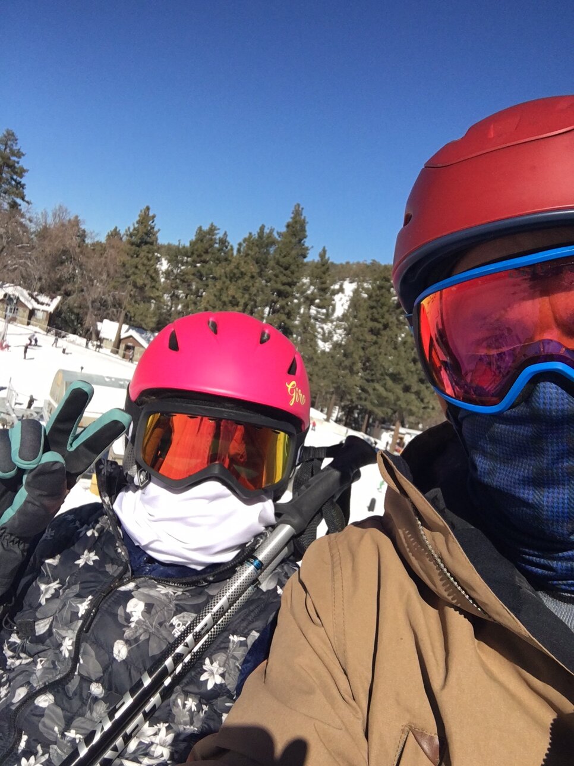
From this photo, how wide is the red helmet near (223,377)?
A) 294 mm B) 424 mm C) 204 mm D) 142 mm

C)

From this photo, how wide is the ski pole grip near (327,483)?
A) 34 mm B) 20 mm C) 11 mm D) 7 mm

A)

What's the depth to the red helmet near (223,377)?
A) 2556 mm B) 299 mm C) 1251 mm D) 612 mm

D)

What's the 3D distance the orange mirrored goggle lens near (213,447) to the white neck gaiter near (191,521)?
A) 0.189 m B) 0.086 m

B)

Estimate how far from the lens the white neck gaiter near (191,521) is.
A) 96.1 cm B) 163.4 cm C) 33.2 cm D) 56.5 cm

D)

